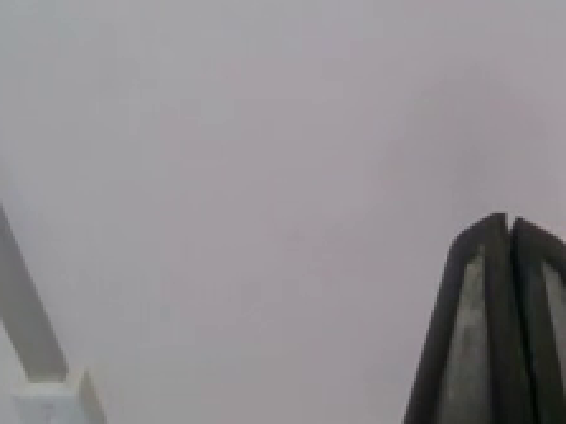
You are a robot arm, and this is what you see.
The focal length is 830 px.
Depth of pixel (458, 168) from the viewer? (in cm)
About 74.1 cm.
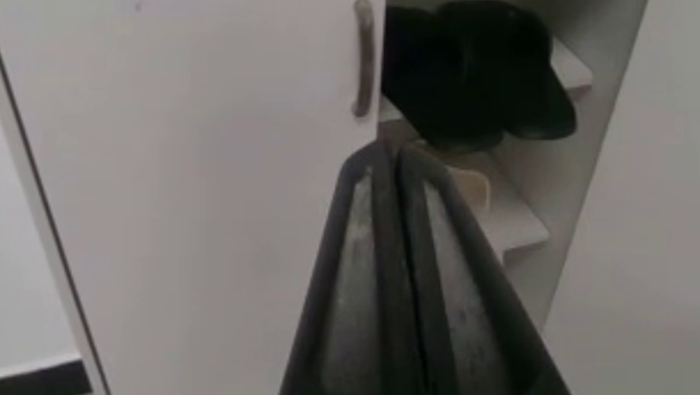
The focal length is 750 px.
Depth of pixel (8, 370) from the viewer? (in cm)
About 106.0 cm.
